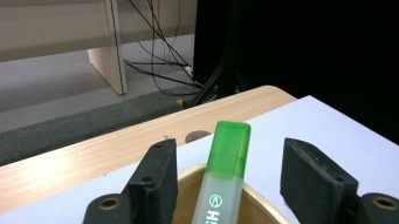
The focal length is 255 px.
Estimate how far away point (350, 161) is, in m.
0.357
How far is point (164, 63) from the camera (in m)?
2.050
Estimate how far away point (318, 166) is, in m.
0.082
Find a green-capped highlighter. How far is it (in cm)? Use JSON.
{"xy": [222, 193], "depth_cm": 12.9}
